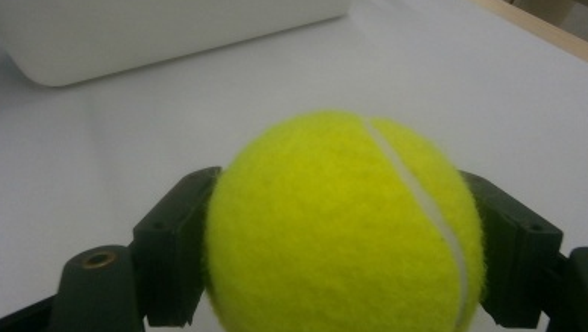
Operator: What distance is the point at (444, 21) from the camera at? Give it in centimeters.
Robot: Somewhere near 32.0 centimeters.
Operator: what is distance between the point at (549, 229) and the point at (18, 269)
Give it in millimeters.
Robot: 195 millimeters
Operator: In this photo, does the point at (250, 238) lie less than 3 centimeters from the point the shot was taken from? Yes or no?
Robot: no
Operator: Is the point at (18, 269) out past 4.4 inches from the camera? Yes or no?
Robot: yes
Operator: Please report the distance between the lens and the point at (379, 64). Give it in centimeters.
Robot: It's about 26.5 centimeters away.
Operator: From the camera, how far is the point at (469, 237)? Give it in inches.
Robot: I'd estimate 2.5 inches.
